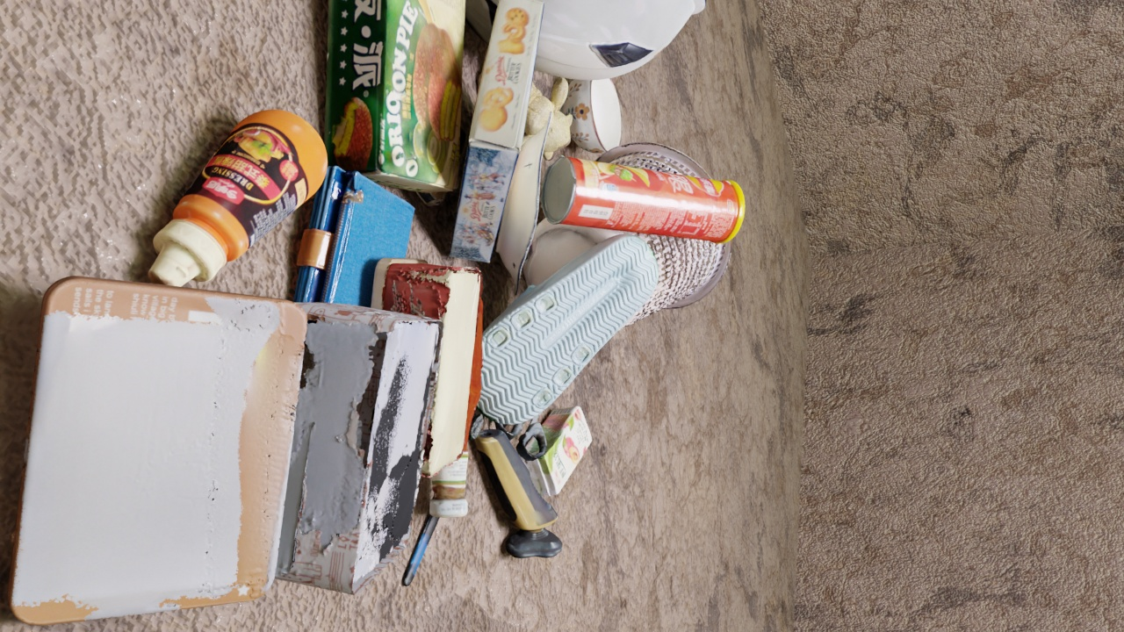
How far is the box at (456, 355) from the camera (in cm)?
65.7
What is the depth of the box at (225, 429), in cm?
49.4
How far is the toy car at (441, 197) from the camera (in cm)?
77.2
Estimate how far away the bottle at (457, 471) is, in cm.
74.1
